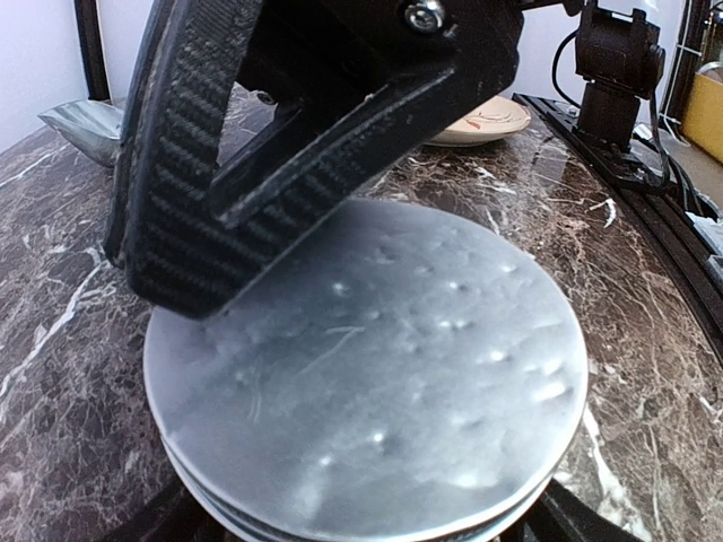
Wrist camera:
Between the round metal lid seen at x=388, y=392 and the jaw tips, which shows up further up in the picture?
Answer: the round metal lid seen at x=388, y=392
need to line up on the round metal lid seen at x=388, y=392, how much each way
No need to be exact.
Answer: right: 3 millimetres, up: 48 millimetres
